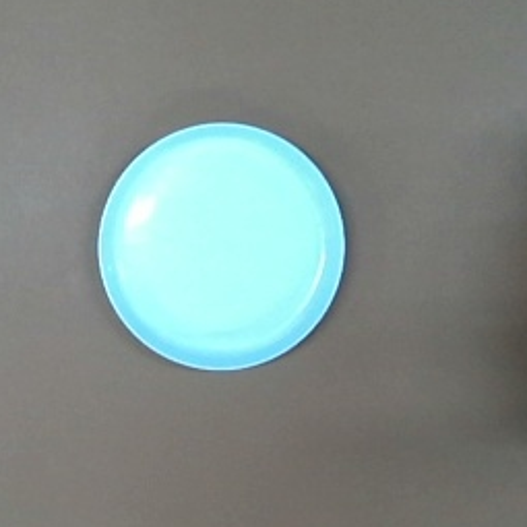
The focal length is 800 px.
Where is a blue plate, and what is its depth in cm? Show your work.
Location: (222, 224)
Opposite edges: (98, 246), (344, 246)
Size in the image = 344 − 98 = 246 px
True size ≈ 18.6 cm
Depth = focal length × true size ÷ size in the image = 800 × 18.6 ÷ 246 = 60.5 cm
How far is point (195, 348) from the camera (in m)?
0.622
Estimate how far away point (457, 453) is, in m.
0.629
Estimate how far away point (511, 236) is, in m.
0.606
